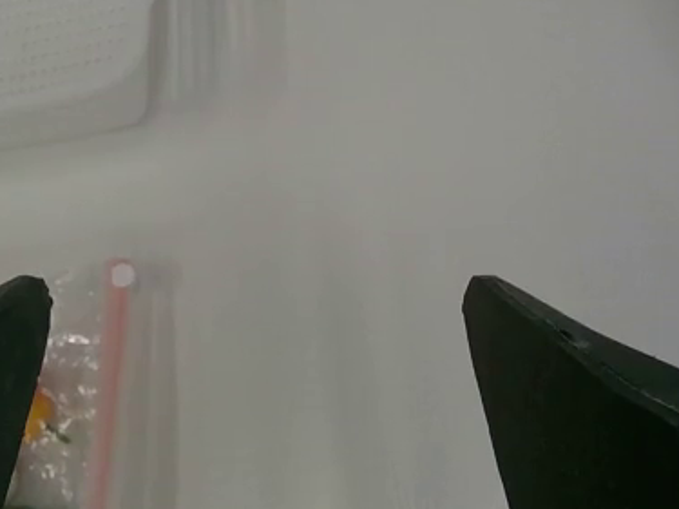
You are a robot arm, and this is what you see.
Which way is the zip strip at pixel (x=105, y=432), left or right of the gripper jaws?
(A) right (B) left
-> B
Compute the depth of the zip strip at pixel (x=105, y=432) in camera coordinates.
(A) 224 millimetres (B) 442 millimetres
-> B
